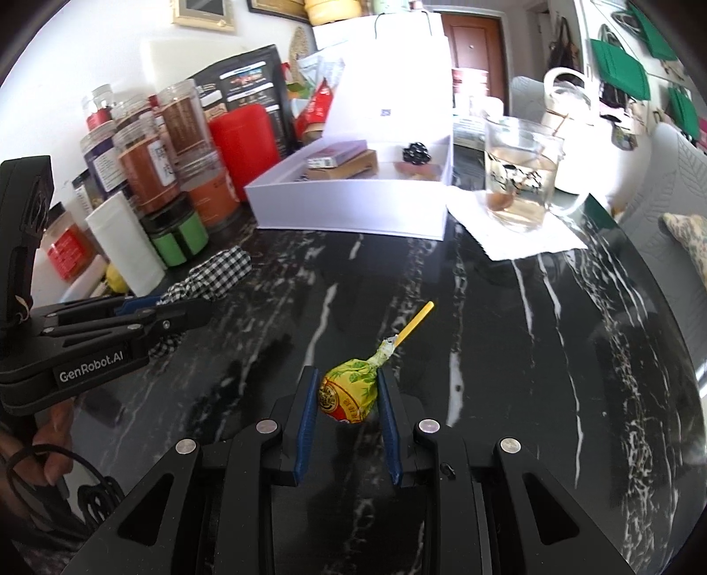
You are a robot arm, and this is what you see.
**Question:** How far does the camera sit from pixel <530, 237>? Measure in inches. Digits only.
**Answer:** 8.9

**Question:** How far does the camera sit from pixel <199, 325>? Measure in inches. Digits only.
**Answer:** 6.2

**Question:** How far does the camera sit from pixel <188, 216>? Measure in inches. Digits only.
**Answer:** 11.2

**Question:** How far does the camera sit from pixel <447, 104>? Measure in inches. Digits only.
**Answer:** 13.5

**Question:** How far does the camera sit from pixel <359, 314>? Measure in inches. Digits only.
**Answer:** 7.9

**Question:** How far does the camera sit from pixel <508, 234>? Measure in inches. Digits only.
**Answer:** 9.2

